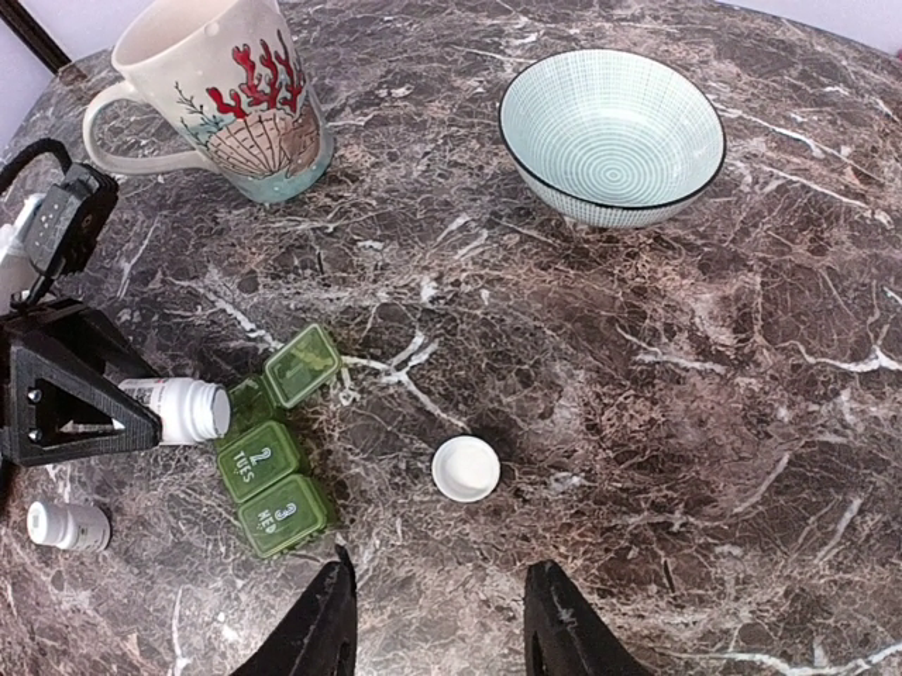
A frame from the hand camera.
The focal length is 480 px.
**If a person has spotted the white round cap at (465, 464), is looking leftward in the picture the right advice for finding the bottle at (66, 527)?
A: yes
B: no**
A

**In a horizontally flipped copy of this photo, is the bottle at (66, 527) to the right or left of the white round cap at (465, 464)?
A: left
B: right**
B

